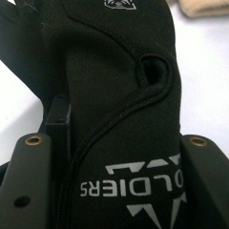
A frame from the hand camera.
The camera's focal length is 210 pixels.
- camera-nearest of the glove located at (x=122, y=91) and the point at (x=187, y=15): glove located at (x=122, y=91)
- the point at (x=126, y=98)/the point at (x=223, y=40) closer to camera: point at (x=126, y=98)
- the glove located at (x=122, y=91) → the point at (x=70, y=111) length (centimetres): 2.5
- the point at (x=70, y=111) distance to camera (centimetres): 8.9
